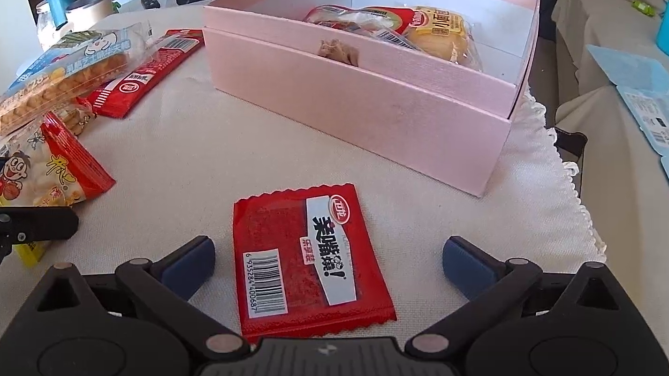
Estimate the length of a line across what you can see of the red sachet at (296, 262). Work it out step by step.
Physical span ≈ 6.0 cm
Edges: (236, 270), (374, 254)
Span in pixels = √((374 - 236)² + (270 - 254)²) = 139 px
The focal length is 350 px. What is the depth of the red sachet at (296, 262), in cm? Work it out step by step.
Depth = focal length · physical span / span in pixels = 350 · 6.0 / 139 = 15.1 cm
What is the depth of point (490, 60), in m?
0.280
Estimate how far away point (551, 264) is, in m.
0.134
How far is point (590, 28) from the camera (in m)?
0.717
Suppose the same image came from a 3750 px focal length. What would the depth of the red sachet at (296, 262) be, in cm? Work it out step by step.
Depth = focal length · physical span / span in pixels = 3750 · 6.0 / 139 = 161.9 cm
